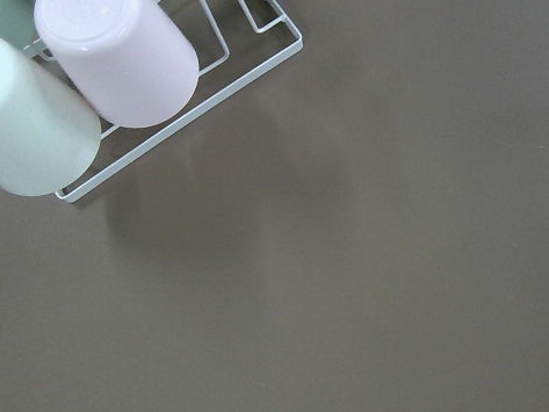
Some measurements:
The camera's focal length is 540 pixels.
Say the depth of pixel (497, 239). Answer in a sentence.

That's 392 millimetres.

From this vantage point, how far off is pixel (107, 156)? Answer in a sentence.

That's 434 millimetres.

I'm wondering how far pixel (254, 168) is from pixel (149, 78). Answer in a sentence.

I get 134 millimetres.

Find the distance between pixel (242, 290) and the camera. Tell me briefly.

404 millimetres or so.

distance camera pixel (157, 239)
Answer in a sentence.

It's roughly 418 millimetres from the lens.

